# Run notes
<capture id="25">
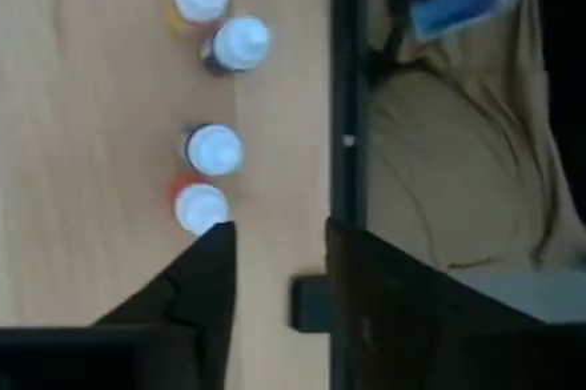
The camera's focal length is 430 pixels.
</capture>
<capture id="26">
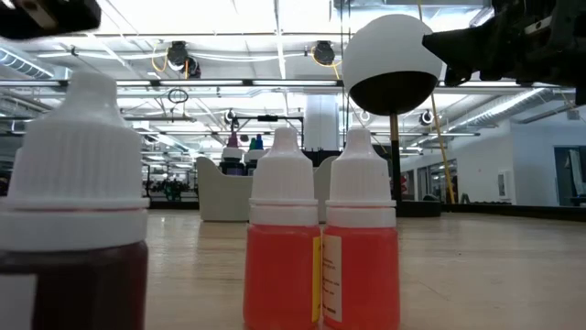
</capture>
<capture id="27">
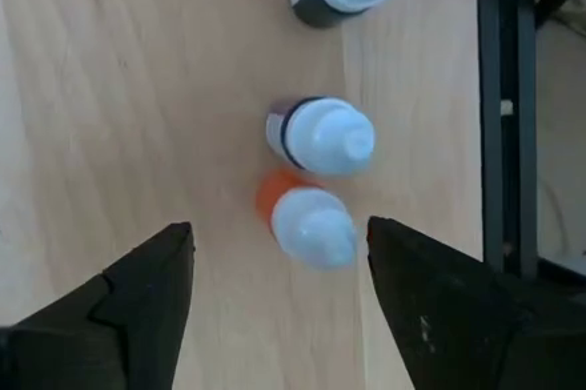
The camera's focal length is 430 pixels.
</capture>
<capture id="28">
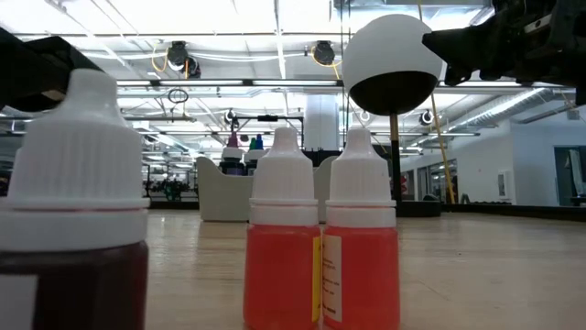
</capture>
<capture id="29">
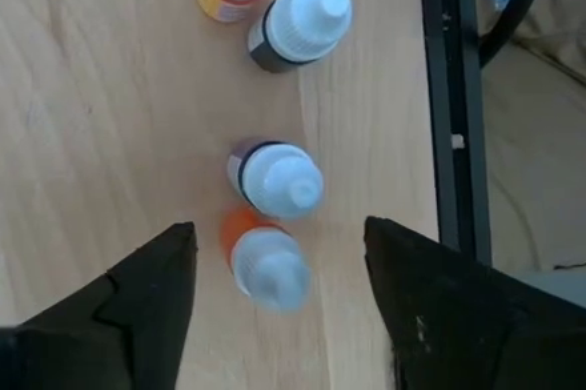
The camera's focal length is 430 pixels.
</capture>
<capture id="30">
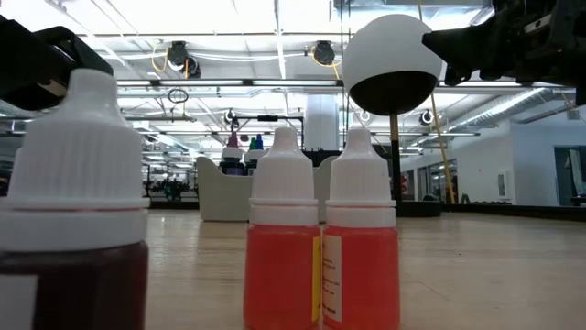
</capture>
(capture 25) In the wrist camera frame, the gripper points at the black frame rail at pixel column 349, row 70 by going up.
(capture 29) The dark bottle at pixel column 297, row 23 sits 0.050 m from the gripper's fingertips.
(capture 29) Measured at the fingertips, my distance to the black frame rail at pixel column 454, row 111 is 0.083 m.
